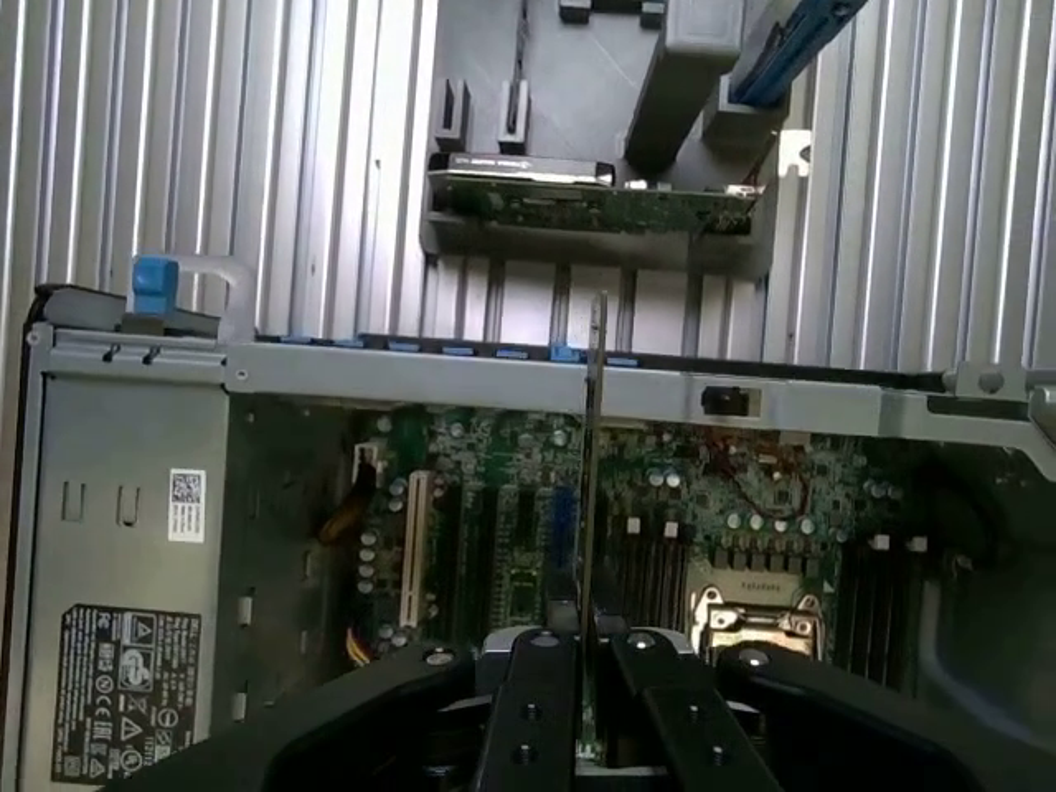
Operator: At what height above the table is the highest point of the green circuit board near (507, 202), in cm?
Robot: 7.9 cm
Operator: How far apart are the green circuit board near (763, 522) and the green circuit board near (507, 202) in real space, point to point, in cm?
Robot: 22.6 cm
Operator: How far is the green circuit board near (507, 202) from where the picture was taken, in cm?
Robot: 33.3 cm
